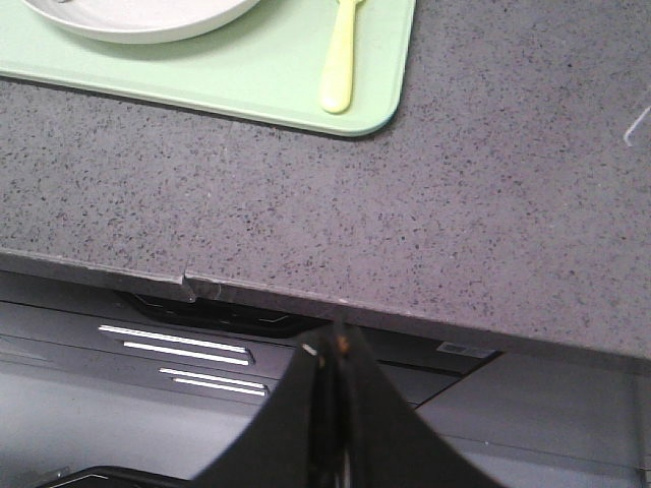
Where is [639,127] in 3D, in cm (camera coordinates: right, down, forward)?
(22.3, -7.3, 35.5)

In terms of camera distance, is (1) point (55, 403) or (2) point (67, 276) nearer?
(2) point (67, 276)

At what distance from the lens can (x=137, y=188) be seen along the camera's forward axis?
12.84 inches

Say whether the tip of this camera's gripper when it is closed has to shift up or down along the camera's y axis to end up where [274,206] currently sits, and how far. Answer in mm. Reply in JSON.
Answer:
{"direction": "up", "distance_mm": 48}

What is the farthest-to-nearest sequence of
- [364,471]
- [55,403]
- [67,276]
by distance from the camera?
[55,403] → [67,276] → [364,471]

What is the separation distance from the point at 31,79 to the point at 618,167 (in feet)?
1.350

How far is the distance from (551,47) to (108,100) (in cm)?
33.1

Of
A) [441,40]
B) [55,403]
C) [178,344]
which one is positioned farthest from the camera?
[55,403]

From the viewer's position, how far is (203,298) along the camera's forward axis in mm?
325

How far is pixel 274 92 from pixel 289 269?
13.6 centimetres

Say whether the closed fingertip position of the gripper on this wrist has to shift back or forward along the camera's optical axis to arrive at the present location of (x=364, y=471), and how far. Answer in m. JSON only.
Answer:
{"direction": "back", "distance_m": 0.053}

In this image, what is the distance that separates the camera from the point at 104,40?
14.13 inches

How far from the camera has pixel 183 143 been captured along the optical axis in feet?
1.120

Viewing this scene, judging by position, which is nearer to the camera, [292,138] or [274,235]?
[274,235]

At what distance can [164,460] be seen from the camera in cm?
97.4

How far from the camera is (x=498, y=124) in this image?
1.162 ft

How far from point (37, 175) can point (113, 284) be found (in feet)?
0.289

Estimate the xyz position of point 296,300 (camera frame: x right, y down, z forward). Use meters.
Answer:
(-0.016, 0.041, 0.302)

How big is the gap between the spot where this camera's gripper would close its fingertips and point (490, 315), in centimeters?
20.2

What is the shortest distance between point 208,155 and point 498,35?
24.2 cm

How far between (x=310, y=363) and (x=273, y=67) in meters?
0.312

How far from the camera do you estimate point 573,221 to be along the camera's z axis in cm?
32.2

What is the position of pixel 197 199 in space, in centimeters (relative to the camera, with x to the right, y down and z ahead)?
(-8.0, -2.1, 32.3)

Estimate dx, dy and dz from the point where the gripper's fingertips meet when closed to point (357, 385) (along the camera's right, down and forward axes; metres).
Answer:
(0.003, -0.005, -0.029)

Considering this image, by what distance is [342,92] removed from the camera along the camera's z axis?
1.171 ft

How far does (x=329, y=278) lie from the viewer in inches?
11.90

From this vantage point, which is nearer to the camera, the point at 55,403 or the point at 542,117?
the point at 542,117
